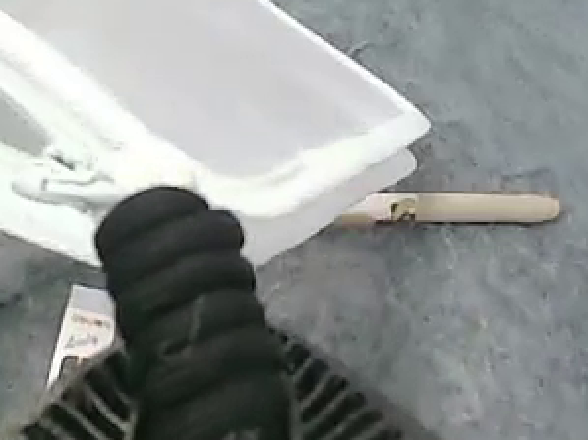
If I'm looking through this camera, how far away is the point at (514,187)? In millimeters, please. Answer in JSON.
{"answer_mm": 414}

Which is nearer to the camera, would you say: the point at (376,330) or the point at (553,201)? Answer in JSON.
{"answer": "point at (376,330)"}

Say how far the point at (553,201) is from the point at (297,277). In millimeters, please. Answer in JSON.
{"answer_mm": 137}

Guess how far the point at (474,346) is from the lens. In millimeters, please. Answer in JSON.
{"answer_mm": 359}

